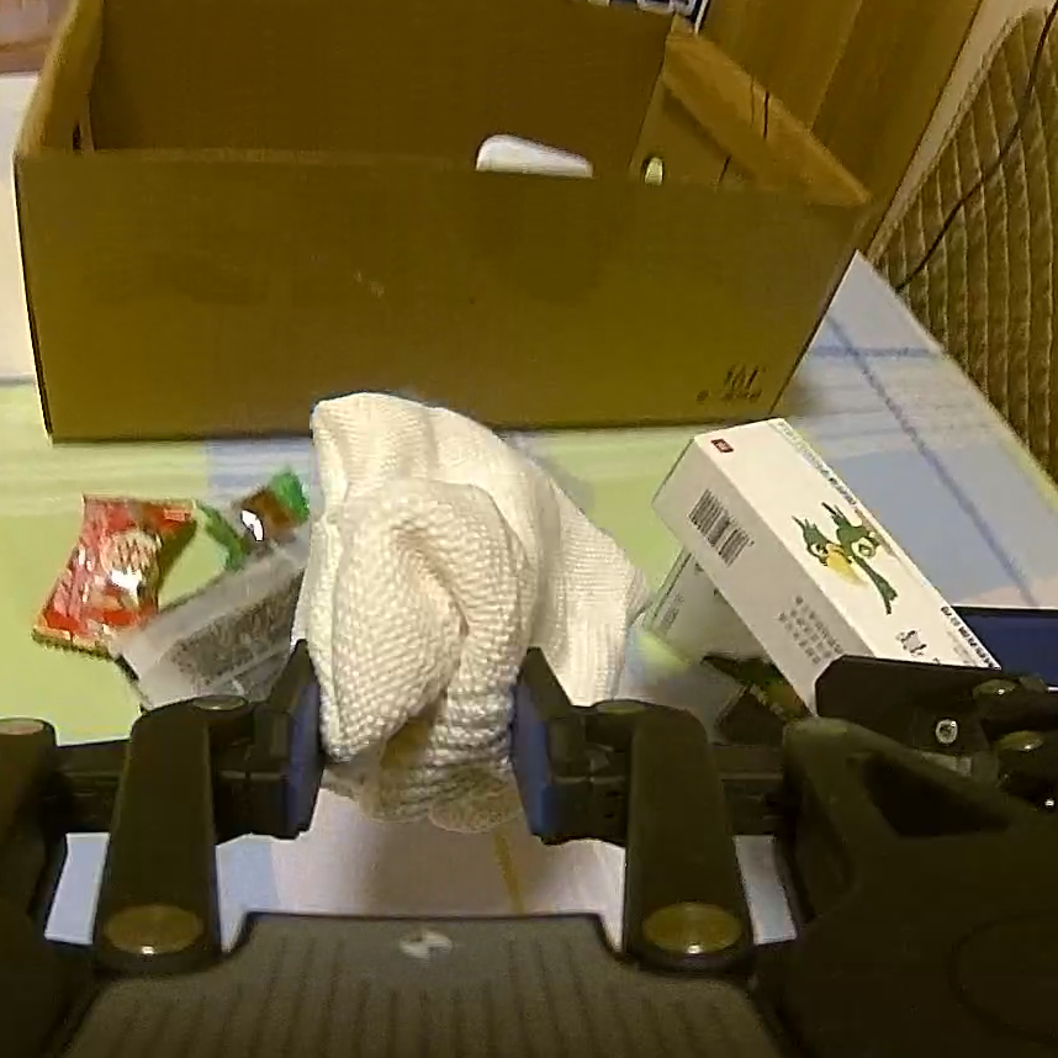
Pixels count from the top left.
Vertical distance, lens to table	0.274 metres
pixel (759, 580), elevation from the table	0.116 metres
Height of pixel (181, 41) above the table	0.087 metres
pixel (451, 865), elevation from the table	0.000 metres
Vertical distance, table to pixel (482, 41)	0.097 metres
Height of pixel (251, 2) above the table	0.110 metres
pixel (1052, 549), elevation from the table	0.000 metres
